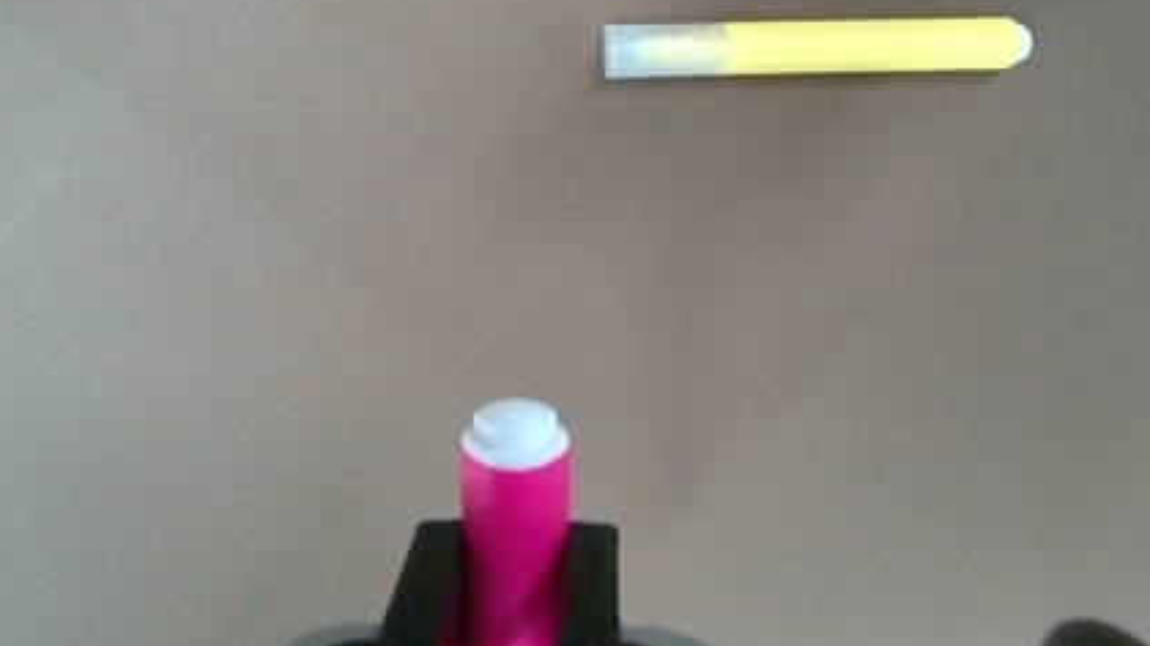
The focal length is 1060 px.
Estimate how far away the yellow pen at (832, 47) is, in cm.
32.8
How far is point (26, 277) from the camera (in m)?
0.306
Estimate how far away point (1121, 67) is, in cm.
34.3
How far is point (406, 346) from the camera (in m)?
0.329
